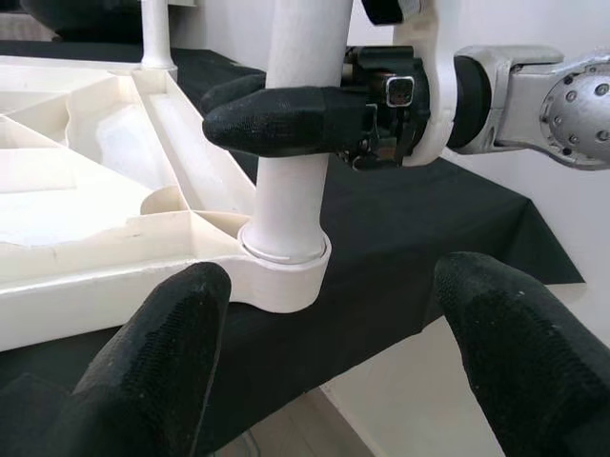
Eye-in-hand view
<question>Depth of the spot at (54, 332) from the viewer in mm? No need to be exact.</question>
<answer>204</answer>
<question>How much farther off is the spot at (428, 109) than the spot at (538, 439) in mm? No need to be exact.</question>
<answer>125</answer>
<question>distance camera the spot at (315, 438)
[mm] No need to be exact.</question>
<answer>850</answer>
